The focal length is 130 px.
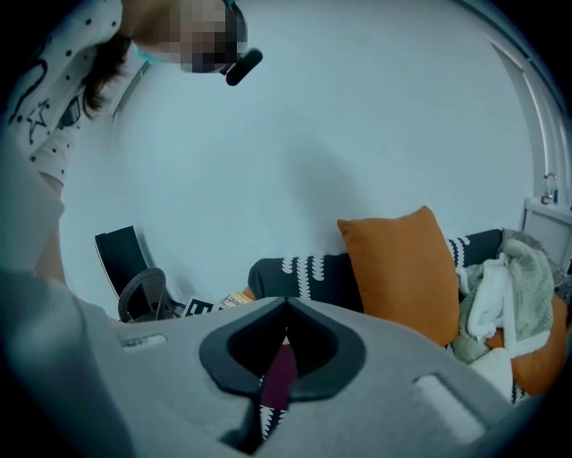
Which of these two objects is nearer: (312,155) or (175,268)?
(312,155)

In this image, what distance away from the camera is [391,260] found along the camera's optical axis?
12.24 inches

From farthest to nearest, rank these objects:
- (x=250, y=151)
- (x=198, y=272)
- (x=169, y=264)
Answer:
(x=169, y=264) → (x=198, y=272) → (x=250, y=151)

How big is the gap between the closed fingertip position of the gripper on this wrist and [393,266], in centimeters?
35.4

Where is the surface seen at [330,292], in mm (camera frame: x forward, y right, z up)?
(495, 169, -245)

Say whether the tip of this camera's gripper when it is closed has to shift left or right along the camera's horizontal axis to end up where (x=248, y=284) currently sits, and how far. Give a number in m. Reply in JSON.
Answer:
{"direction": "left", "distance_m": 0.173}

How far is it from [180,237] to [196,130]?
0.667 meters

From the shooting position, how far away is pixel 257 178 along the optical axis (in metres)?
0.533

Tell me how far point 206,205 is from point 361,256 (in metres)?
0.720

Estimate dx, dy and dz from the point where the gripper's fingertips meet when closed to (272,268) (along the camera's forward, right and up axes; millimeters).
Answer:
(476, -61, -118)

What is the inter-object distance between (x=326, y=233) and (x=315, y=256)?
0.108 m

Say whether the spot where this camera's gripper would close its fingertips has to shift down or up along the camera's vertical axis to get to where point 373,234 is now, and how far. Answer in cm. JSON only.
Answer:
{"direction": "up", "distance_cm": 3.9}

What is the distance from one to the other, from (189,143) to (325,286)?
0.973 meters

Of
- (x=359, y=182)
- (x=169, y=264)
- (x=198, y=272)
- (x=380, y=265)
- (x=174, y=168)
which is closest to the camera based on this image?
(x=380, y=265)

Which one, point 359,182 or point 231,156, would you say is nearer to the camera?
point 359,182

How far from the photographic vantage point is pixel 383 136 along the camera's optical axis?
0.369 meters

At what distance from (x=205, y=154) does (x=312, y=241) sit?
663mm

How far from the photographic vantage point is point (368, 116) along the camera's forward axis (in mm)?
361

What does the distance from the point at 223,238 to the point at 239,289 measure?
324 millimetres

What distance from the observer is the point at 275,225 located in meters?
0.573

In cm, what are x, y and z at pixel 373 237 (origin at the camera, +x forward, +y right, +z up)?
(35.7, 25.0, -2.1)

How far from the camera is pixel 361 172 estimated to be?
0.430 m

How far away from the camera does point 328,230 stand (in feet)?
1.708

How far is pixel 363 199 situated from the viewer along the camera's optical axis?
0.455 meters

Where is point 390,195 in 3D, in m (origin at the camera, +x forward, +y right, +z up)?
(0.422, 0.379, 0.129)

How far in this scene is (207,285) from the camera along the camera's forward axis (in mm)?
832
